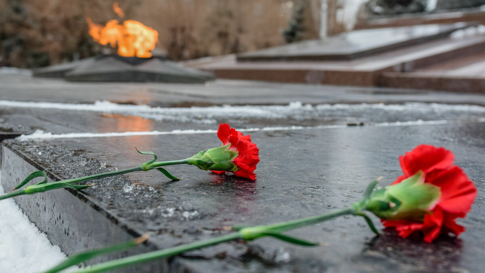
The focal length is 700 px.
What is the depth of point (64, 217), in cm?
75.4
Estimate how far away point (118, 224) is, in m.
0.622
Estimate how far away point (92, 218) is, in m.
0.676
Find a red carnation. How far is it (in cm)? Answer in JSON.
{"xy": [447, 199], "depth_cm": 57.5}
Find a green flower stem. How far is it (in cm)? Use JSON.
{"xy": [220, 239], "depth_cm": 53.3}
